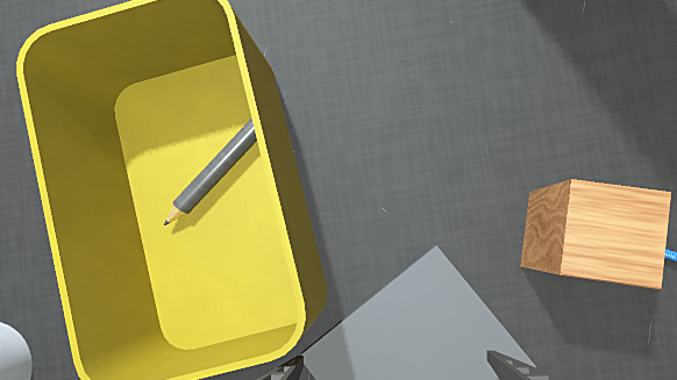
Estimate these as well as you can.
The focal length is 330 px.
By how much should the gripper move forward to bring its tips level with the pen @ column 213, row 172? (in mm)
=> 25 millimeters
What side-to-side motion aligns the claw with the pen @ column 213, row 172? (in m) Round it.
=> Left 0.10 meters
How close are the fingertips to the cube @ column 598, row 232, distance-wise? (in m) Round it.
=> 0.11 meters
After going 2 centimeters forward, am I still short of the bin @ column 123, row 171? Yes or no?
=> Yes
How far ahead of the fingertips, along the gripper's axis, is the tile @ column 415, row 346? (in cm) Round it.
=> 2 centimeters
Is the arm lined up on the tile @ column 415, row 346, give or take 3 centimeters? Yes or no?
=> Yes
